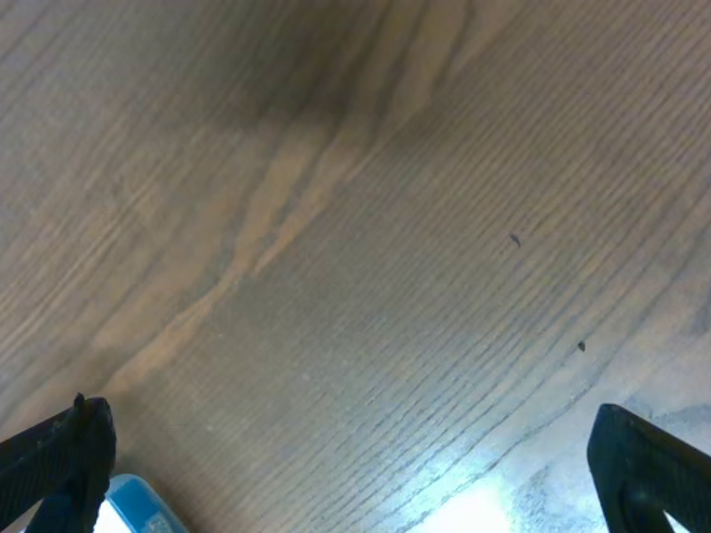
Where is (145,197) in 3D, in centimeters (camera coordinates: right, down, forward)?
(-12.5, -4.1, 28.5)

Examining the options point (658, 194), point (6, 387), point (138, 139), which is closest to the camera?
point (658, 194)

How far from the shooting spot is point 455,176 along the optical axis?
25.2cm

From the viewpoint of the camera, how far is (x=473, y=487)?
255 millimetres

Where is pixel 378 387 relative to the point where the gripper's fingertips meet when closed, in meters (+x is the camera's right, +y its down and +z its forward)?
(0.014, 0.031, 0.168)

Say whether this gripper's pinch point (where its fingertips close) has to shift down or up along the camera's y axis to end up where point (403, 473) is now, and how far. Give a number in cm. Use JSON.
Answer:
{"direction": "down", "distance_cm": 7.8}

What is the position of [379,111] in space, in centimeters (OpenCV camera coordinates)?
(1.3, -8.3, 25.8)

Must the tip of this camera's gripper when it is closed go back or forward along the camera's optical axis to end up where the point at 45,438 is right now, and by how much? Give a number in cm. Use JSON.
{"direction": "back", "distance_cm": 2.0}

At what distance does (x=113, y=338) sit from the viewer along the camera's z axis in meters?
0.29

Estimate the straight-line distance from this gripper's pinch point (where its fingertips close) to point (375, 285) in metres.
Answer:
0.17

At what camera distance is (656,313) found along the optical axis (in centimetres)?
23.6

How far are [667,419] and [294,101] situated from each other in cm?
25.4

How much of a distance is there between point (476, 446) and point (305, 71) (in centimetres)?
22.3

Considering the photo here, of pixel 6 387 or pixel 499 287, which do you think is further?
pixel 6 387

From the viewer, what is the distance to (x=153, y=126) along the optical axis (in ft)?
0.93

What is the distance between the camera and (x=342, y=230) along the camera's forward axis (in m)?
0.26

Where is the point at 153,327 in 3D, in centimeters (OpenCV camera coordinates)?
(-12.1, 3.7, 28.7)

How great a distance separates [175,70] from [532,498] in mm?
309

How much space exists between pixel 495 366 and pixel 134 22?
28.7cm

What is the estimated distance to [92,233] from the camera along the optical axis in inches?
11.53

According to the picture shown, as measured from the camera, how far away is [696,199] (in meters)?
0.23

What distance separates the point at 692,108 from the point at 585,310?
0.11 meters

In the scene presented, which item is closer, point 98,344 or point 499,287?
point 499,287

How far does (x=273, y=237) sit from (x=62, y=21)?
192mm

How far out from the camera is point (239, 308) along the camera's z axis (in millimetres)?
276

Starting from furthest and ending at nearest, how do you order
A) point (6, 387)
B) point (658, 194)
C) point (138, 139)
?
1. point (6, 387)
2. point (138, 139)
3. point (658, 194)
